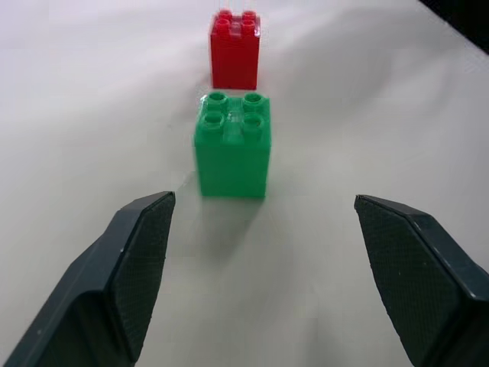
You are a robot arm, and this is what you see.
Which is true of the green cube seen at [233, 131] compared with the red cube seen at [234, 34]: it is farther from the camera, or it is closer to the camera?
closer
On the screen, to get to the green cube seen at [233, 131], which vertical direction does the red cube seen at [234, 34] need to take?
down
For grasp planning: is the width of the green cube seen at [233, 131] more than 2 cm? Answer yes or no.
Yes
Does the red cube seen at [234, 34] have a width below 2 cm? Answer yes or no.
No
